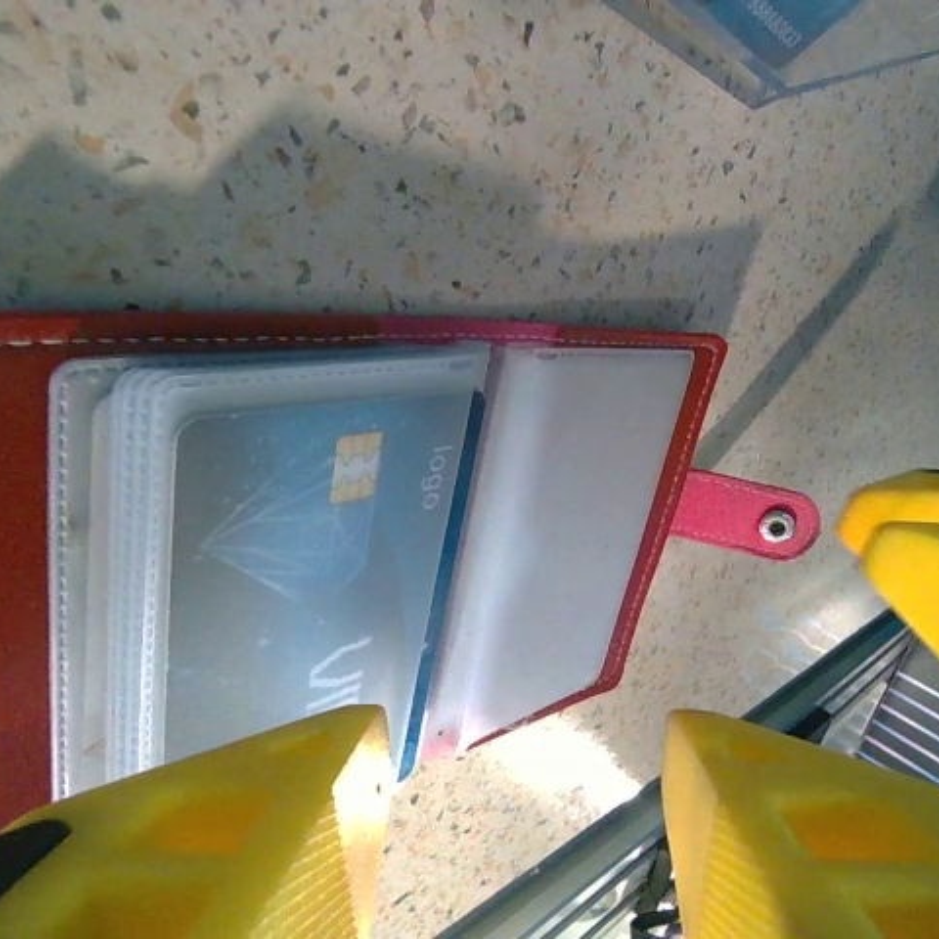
What's the lateral misalignment of the blue-grey credit card @ column 310, row 568 relative to the jaws?
A) right 0.033 m B) left 0.033 m

B

Along the gripper's axis, how far is the blue-grey credit card @ column 310, row 568 ahead of the jaws?
A) 0.098 m B) 0.029 m C) 0.016 m D) 0.053 m

B

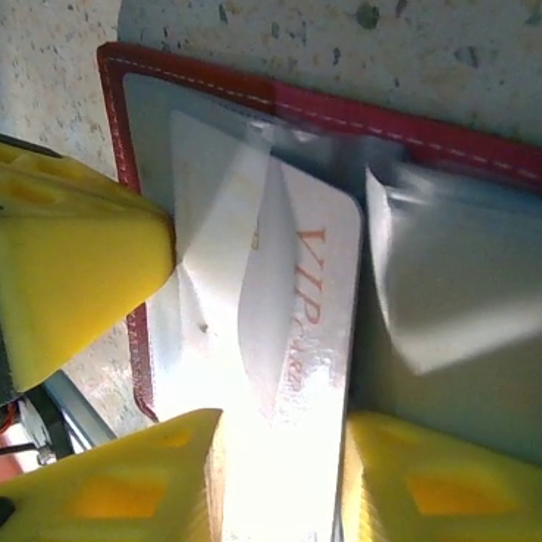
What's the lateral misalignment of the pale pink card @ column 300, row 291 relative to the jaws? Use metres.

right 0.003 m

Along the gripper's axis, how far is the pale pink card @ column 300, row 291 ahead of the jaws? Use metres.

0.009 m

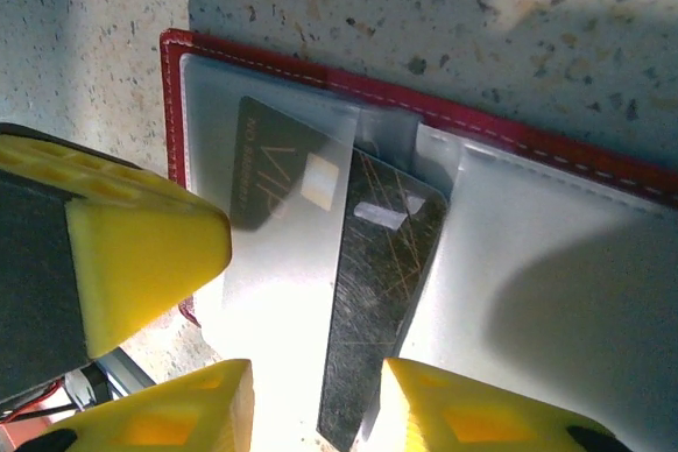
What's the lateral misalignment of the black rectangular plastic card @ column 378, row 279 relative to the jaws? Use metres.

right 0.013 m

Along the gripper's axis, how far is the black rectangular plastic card @ column 378, row 279 ahead of the jaws? Use metres.

0.014 m

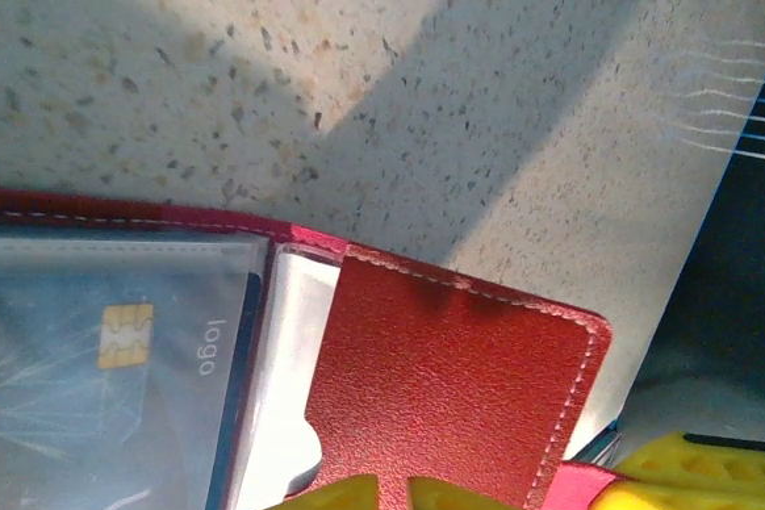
What's the lateral misalignment of the thin red strap @ column 572, row 493 relative to the jaws?
A) left 0.049 m B) right 0.049 m

B

Along the gripper's axis, how far is the thin red strap @ column 572, row 493 ahead of the jaws?
A) 0.014 m B) 0.022 m C) 0.054 m D) 0.035 m

D

